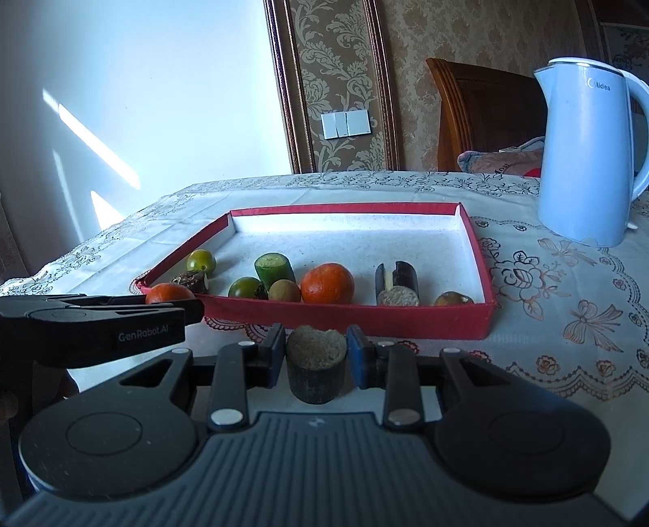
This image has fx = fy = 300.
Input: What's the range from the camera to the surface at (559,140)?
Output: 26.7 centimetres.
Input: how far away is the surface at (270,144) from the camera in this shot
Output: 97.0 centimetres.
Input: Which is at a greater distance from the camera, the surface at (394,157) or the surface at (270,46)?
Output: The surface at (394,157).
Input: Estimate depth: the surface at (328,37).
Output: 83.9 centimetres.
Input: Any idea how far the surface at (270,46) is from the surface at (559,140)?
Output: 88.8 centimetres.
